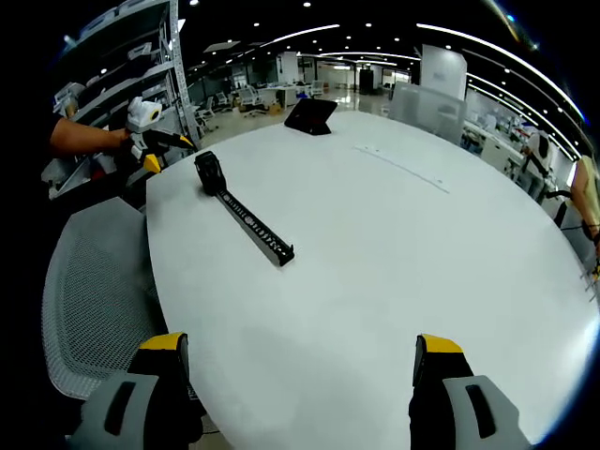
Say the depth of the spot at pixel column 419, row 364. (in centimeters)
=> 7.6
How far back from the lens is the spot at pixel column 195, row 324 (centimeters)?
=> 20.2
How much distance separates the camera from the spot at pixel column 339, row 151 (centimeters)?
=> 49.0
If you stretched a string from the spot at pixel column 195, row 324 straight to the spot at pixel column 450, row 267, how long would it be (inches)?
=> 14.1
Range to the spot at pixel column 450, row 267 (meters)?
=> 0.234
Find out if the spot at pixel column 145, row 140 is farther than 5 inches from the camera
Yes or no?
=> Yes
